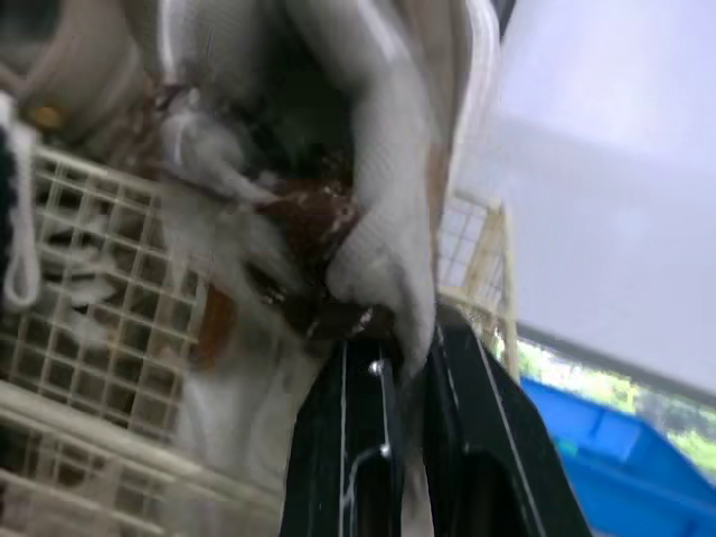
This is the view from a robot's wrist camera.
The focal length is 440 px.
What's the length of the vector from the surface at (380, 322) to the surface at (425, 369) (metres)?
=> ~0.012 m
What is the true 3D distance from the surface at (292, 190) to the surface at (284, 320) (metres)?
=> ~0.026 m
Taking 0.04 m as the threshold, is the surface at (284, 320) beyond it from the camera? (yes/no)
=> Yes
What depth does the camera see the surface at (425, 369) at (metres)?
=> ~0.073 m
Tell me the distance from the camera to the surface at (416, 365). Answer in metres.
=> ~0.073 m
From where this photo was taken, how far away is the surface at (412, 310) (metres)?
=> ~0.068 m
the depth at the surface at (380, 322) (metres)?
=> ~0.070 m
